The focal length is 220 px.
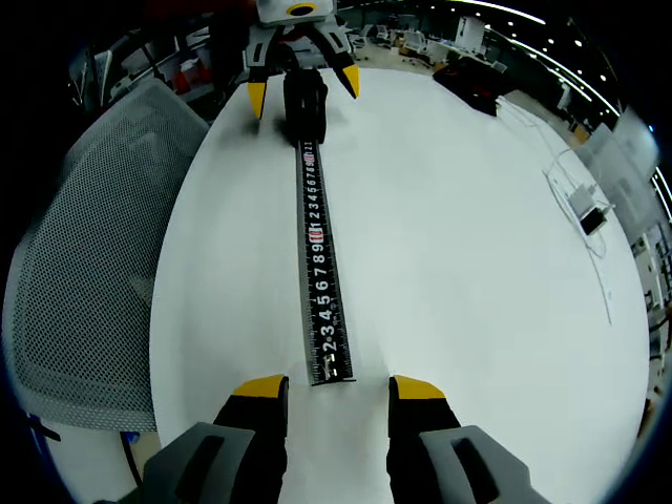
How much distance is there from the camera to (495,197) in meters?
0.194

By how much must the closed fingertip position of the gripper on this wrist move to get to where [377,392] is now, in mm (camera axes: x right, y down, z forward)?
(22, 19, 1)

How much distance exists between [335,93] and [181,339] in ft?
1.298

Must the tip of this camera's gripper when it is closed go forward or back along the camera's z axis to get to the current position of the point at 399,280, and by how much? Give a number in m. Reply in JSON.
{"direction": "forward", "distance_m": 0.032}

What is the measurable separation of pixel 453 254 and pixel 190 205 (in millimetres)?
256

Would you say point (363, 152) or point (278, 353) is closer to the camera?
point (278, 353)

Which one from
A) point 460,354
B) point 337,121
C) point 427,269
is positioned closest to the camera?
point 460,354

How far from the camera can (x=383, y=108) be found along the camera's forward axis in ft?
0.856

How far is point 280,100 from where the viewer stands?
287mm

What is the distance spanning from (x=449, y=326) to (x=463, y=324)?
0.012m

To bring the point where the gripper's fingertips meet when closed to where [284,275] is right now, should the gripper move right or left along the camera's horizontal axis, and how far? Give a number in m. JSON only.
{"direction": "left", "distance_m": 0.043}

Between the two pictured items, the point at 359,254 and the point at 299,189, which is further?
the point at 299,189

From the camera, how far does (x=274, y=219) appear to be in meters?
0.179

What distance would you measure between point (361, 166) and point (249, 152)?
13.1cm

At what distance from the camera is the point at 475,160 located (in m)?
0.219

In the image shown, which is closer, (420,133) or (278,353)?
(278,353)

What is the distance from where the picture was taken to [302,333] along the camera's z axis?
0.142 meters

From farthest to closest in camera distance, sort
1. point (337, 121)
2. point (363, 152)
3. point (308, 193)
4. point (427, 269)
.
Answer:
point (337, 121) → point (363, 152) → point (308, 193) → point (427, 269)

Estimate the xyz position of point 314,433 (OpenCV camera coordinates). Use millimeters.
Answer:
(-15, 107, 114)

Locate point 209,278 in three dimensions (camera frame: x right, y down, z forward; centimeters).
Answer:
(-10.3, 1.0, 15.7)

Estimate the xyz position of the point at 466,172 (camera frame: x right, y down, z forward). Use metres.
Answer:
(0.148, -0.108, 0.208)

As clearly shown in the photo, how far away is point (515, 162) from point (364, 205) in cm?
27.1

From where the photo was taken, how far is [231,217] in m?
0.181

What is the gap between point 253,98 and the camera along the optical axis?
188 millimetres

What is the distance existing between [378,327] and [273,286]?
0.079 meters

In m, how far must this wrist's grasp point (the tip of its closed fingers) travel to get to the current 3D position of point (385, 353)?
0.030

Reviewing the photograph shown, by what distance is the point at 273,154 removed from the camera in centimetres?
21.5
